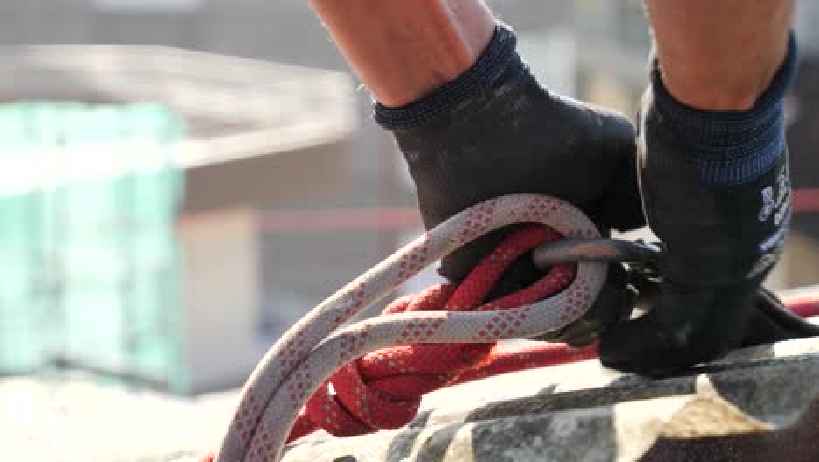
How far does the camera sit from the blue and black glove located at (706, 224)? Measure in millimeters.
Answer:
945 millimetres
